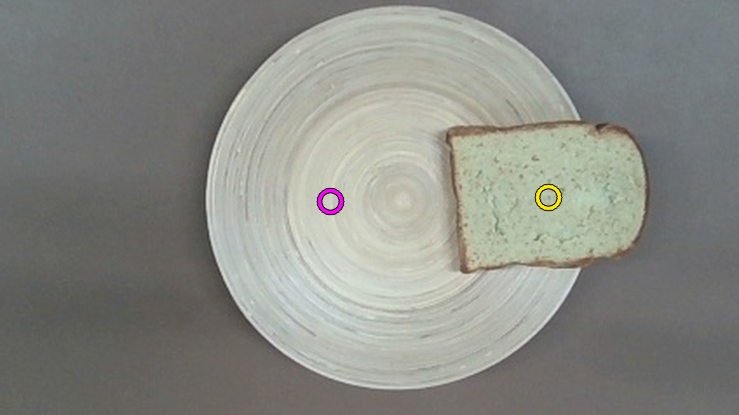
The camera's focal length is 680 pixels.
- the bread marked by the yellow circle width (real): 14.0 centimeters
